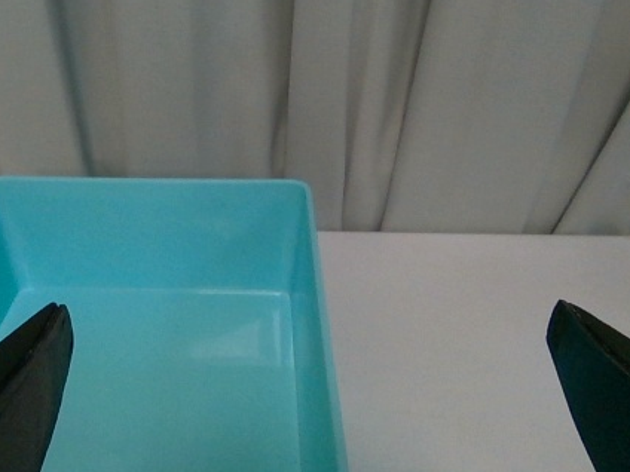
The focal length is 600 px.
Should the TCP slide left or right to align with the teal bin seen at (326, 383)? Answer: right
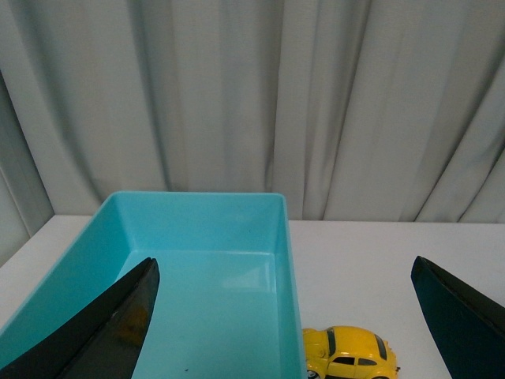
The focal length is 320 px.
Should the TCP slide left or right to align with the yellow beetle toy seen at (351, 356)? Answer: right
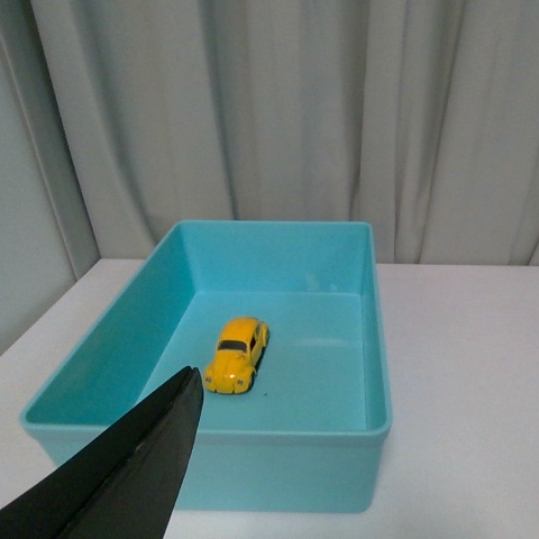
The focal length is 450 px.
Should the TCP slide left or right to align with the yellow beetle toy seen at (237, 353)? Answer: left
